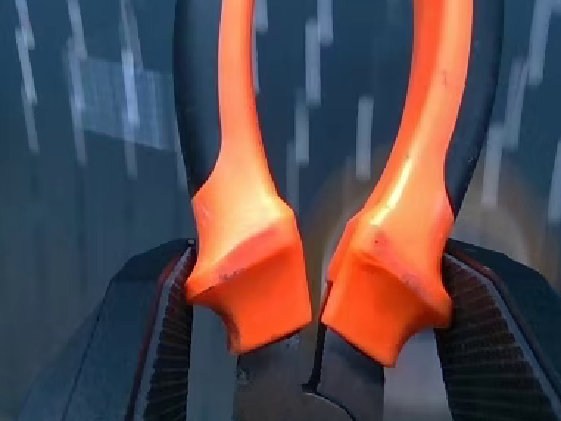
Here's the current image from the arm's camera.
(1) Give the depth of the surface at (x=433, y=323) relative to the camera.
[A] 23.9 cm [B] 14.5 cm [C] 5.3 cm [D] 8.8 cm
Solution: D
(2) What's the camera's distance to the surface at (x=161, y=306)?
[A] 12.4 cm [B] 20.0 cm [C] 32.2 cm [D] 7.7 cm
Solution: D
(3) At what distance from the camera does the surface at (x=242, y=147) appear?
[A] 8.5 cm [B] 4.0 cm
Solution: A
(4) What depth does the camera see the surface at (x=226, y=5) at?
[A] 8.5 cm [B] 13.1 cm
Solution: A
(5) distance camera the surface at (x=433, y=127)
[A] 37.7 cm [B] 8.6 cm [C] 18.0 cm [D] 78.9 cm
Solution: B
(6) What's the range from the camera to the surface at (x=227, y=318)?
[A] 8.6 cm [B] 4.7 cm [C] 2.6 cm
Solution: A
(7) What's the depth to the surface at (x=471, y=96)?
[A] 23.7 cm [B] 14.4 cm [C] 8.8 cm
Solution: C
